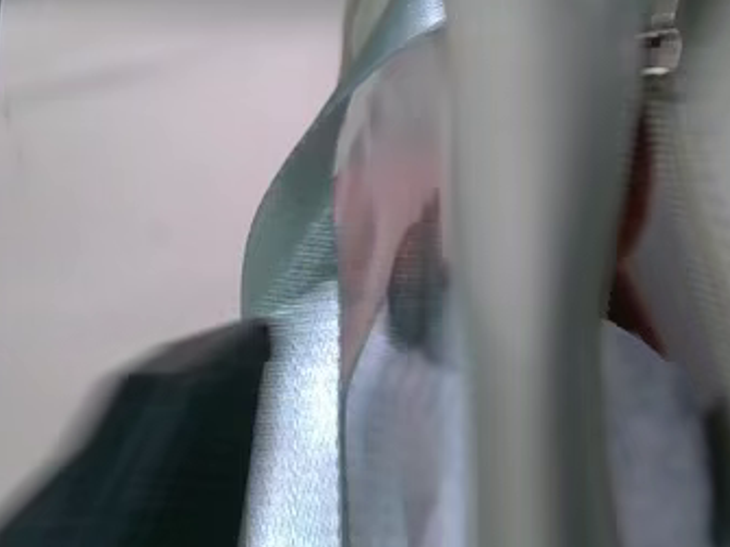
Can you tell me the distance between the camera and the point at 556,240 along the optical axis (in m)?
0.10

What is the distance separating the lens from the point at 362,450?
117 millimetres

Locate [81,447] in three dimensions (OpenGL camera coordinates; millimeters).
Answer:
(-24, -15, -75)

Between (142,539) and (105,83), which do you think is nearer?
(142,539)

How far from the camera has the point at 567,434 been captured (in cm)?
8.8

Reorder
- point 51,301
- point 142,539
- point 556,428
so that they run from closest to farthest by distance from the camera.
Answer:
1. point 142,539
2. point 556,428
3. point 51,301

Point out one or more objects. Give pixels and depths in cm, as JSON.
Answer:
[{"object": "pouch", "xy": [521, 314], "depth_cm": 9.2}]

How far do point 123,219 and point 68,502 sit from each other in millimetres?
217

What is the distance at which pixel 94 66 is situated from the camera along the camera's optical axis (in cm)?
30.1

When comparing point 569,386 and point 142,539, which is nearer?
point 142,539

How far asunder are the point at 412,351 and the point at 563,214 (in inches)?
1.05

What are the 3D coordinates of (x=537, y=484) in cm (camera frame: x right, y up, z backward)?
(1.7, -2.1, -8.5)

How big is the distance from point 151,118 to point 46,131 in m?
0.03

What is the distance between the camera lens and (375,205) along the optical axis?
0.403ft

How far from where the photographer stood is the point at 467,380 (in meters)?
0.10

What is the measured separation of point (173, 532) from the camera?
7.0 cm

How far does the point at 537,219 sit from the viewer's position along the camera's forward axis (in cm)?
9.7

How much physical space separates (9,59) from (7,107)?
0.063 ft
